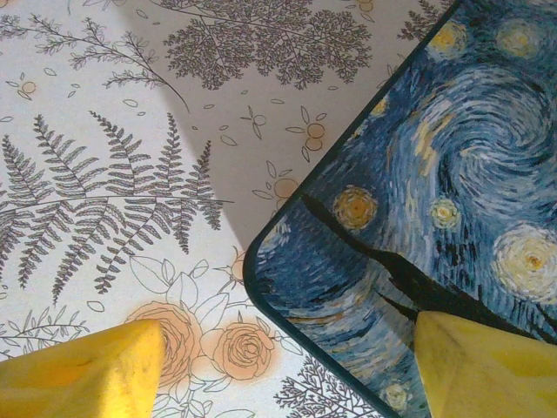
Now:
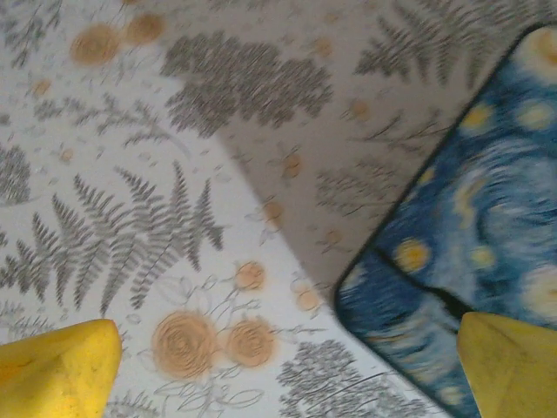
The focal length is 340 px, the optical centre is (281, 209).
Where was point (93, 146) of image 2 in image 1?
[65, 82]
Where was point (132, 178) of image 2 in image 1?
[112, 127]
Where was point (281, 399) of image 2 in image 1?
out of view
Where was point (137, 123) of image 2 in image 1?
[125, 60]
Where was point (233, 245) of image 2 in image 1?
[234, 225]
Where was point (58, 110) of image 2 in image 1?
[22, 30]
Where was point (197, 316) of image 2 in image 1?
[179, 310]
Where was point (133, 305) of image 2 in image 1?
[97, 288]
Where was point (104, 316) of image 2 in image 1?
[58, 299]
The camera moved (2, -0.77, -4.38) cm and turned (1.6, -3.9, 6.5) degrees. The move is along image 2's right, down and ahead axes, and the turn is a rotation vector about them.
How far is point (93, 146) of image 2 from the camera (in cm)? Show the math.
Match in image 1: (65, 82)
Lens distortion: small
Without the rotation = (65, 82) rotated by (-1.6, 3.9, -6.5) degrees = (86, 120)
Parallax in y = 120 − 146 = -26 px
Pixels from centre = 120 − 209 = -89 px
Depth = (focal length × move down − pixels from centre × move ahead) ÷ parallax = (340 × (-0.77) − (-89) × (-4.38)) ÷ (-26) = (-261.8 − 389.82) ÷ (-26) = -651.62 ÷ (-26) = 25.1 cm
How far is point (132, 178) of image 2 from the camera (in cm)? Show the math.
Match in image 1: (112, 127)
Lens distortion: small
Without the rotation = (112, 127) rotated by (-1.6, 3.9, -6.5) degrees = (133, 157)
Parallax in y = 157 − 178 = -21 px
Pixels from centre = 157 − 209 = -52 px
Depth = (focal length × move down − pixels from centre × move ahead) ÷ parallax = (340 × (-0.77) − (-52) × (-4.38)) ÷ (-21) = (-261.8 − 227.76) ÷ (-21) = -489.56 ÷ (-21) = 23.3 cm
